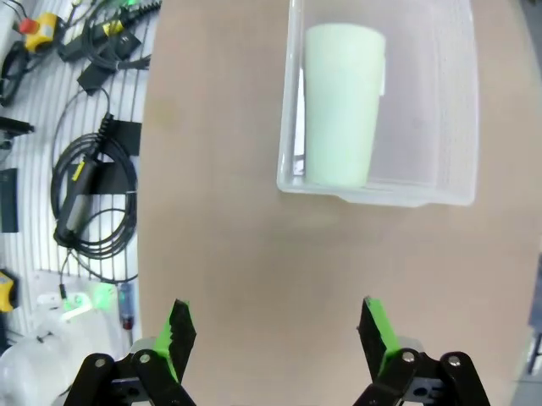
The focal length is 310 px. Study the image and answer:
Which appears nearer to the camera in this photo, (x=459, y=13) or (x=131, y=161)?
(x=459, y=13)

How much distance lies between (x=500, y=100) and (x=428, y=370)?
438 mm

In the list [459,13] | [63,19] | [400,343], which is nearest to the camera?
[400,343]

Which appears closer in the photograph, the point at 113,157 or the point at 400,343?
the point at 400,343

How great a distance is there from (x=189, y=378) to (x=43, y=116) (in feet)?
1.998

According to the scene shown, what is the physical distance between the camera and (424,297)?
14.06 inches

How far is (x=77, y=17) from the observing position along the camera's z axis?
0.463m

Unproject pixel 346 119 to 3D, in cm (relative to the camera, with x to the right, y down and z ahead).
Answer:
(6.7, -8.7, 27.5)

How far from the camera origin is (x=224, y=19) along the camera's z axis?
35.9 cm

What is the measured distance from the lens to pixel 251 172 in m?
0.362

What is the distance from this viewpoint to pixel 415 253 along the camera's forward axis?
0.356 m

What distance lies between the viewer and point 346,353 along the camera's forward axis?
14.29 inches

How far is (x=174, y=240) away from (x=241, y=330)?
140 millimetres

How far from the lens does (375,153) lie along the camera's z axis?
355 mm

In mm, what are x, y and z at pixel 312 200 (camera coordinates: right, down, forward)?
(43, -13, 360)

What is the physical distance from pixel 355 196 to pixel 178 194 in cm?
21.0

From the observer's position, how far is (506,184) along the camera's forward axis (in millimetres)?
348

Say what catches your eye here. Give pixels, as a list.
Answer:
- basket (380,195)
